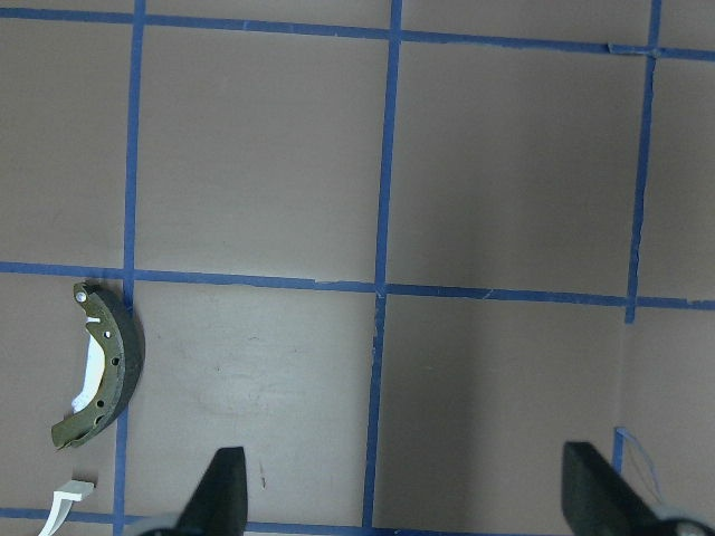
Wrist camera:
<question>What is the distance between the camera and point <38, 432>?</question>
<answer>It's 19.5 in away.</answer>
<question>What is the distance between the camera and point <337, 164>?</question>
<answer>It's 19.2 in away.</answer>
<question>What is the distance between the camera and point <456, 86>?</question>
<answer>It's 19.1 in away.</answer>
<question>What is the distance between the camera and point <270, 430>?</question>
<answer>It's 19.6 in away.</answer>
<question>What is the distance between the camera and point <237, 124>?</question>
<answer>It's 19.1 in away.</answer>
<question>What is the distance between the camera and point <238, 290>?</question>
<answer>It's 19.4 in away.</answer>
